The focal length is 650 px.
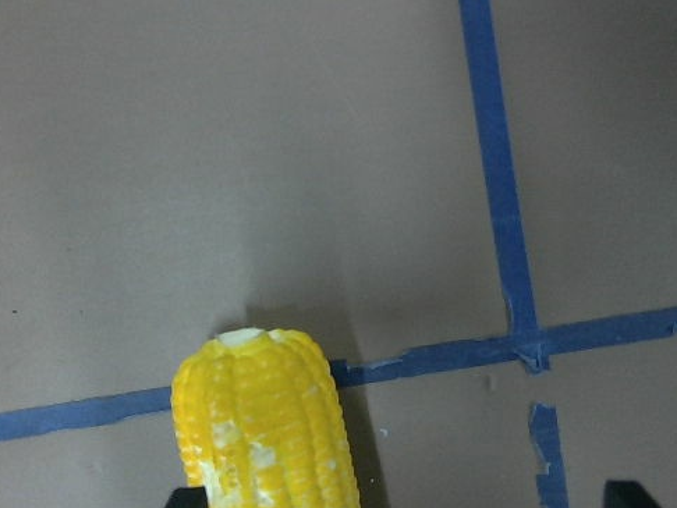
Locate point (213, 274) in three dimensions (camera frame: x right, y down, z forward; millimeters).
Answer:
(-43, 7, 223)

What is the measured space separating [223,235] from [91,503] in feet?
0.35

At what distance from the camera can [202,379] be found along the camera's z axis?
0.18 meters

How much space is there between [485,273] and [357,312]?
46mm

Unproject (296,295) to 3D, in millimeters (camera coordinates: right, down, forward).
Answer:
(-15, 14, 222)

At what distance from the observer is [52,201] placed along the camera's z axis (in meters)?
0.22

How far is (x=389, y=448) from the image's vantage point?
0.22m

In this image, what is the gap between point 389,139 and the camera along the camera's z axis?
0.22 m

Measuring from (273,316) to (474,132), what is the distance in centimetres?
9.2

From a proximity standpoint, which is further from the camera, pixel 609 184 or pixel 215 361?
pixel 609 184

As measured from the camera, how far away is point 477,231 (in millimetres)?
217

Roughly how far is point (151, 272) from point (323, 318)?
61 millimetres

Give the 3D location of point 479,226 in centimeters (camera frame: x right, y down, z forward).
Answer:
(4.8, -0.9, 21.7)

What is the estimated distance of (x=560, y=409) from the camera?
22.0cm

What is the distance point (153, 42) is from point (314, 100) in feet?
0.19

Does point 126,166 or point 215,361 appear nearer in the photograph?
point 215,361

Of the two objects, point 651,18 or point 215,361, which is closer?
point 215,361

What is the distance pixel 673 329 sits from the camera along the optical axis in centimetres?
21.6

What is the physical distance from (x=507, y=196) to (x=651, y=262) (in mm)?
53

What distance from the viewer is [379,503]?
225 millimetres

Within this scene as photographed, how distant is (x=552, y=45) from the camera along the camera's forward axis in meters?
0.21
